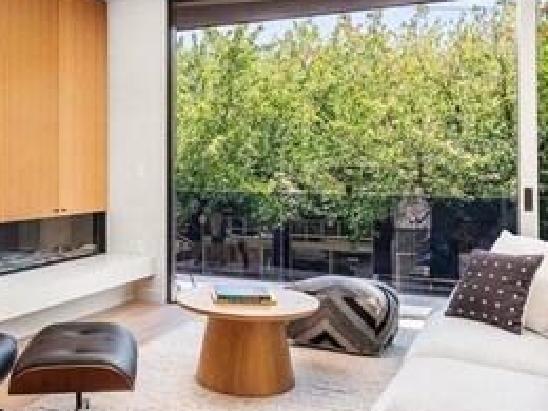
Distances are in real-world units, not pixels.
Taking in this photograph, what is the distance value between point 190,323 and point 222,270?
0.98 metres

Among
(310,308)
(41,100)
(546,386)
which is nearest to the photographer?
(546,386)

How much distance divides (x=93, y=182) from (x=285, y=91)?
1801 mm

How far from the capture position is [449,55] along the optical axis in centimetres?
547

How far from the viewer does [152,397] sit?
11.8 ft

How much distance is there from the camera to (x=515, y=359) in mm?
3234

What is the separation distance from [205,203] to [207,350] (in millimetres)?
2401

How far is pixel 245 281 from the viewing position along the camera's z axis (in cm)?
594

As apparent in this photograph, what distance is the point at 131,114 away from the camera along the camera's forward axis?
593 cm

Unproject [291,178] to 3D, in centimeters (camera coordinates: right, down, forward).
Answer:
(12, -24, 580)

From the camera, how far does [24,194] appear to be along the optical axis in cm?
486

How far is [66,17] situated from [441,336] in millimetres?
3699

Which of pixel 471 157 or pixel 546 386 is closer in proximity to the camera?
pixel 546 386

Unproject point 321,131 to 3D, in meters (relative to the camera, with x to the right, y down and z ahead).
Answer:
(0.36, -0.61, 5.72)

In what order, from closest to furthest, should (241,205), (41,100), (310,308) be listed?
(310,308)
(41,100)
(241,205)

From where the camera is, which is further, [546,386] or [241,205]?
[241,205]

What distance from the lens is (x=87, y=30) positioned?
18.4 feet

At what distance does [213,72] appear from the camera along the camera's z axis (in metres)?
5.94

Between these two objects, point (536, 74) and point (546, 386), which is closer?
point (546, 386)

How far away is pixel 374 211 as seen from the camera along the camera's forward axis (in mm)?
5617

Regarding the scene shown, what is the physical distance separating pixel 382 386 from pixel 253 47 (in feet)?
10.0

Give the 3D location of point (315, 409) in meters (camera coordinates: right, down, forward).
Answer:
(0.18, 0.99, 3.56)

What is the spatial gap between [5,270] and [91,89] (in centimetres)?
176
